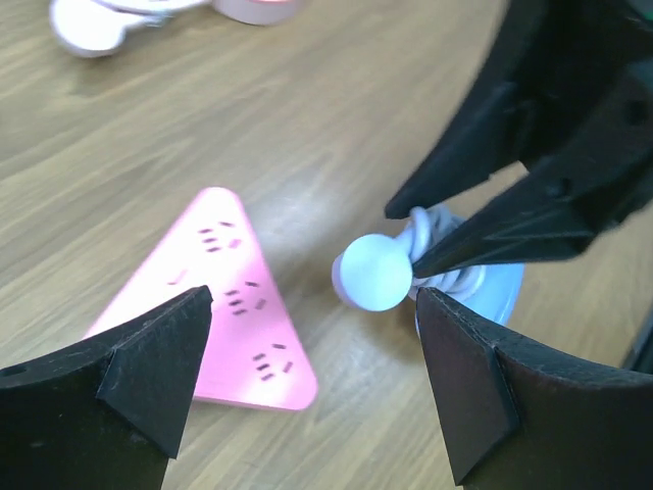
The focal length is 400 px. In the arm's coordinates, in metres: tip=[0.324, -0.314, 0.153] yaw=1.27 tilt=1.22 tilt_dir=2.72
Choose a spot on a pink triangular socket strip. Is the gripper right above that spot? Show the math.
Pink triangular socket strip: at (255, 362)
Going straight down, the gripper lands at: (269, 328)
Error right in the image ≈ -0.008 m
Error up in the image ≈ -0.020 m
Image right, in the arm's axes = (cos(yaw), sin(yaw)) = (cos(1.27), sin(1.27)) = (0.296, 0.955)
Image up, in the arm's axes = (-sin(yaw), cos(yaw)) = (-0.955, 0.296)
Move = error right · image right + error up · image up = -0.008 · (0.296, 0.955) + (-0.020) · (-0.955, 0.296) = (0.017, -0.014) m
New position = tip + move = (0.324, -0.314) + (0.017, -0.014) = (0.341, -0.328) m
Length of the move = √(0.017² + (-0.014)²) = 0.022 m
Lined up (within 0.02 m)? 0.022 ≥ 0.02, so no
